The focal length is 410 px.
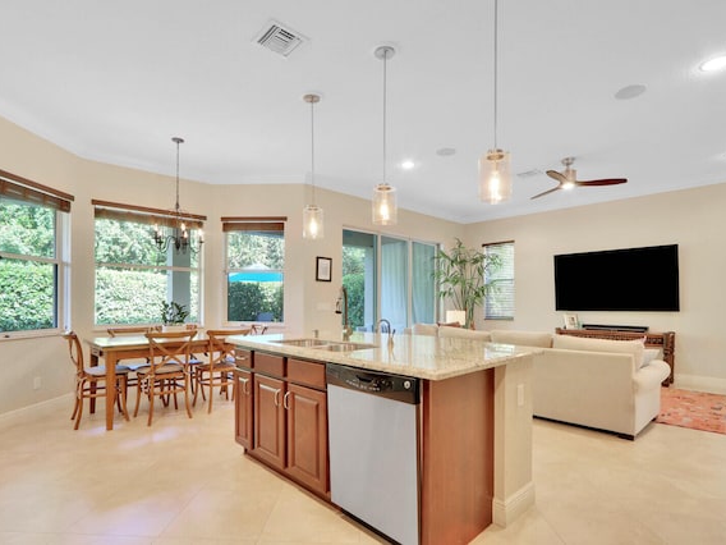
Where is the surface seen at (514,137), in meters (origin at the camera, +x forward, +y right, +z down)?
(4.34, 1.60, -1.43)

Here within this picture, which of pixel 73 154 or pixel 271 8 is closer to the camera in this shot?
pixel 271 8

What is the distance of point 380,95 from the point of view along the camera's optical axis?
136 inches

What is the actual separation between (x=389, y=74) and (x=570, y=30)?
1.24 metres

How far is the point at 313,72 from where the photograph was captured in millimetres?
3117

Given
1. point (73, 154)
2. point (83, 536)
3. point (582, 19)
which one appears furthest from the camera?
point (73, 154)

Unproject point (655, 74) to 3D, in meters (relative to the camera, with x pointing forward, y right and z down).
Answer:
(3.12, 2.22, -1.50)

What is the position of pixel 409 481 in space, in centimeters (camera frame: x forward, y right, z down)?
(186, 21, 95)

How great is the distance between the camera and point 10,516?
227cm

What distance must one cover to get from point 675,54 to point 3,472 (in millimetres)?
5451

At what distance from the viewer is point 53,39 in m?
2.75

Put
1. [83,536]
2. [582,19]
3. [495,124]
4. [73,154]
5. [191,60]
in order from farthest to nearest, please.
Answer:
[73,154], [495,124], [191,60], [582,19], [83,536]

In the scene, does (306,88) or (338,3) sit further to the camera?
(306,88)

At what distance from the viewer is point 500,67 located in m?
3.02

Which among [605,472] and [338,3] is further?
[605,472]

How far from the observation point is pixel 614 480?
271 centimetres

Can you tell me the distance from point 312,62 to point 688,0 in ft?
7.56

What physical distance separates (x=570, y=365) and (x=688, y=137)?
2.79 meters

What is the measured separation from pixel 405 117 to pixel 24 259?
4020mm

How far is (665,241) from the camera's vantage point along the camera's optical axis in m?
5.92

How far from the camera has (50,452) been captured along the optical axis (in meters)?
3.17

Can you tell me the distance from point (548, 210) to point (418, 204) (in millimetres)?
2254

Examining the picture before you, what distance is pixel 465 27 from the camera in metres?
2.57
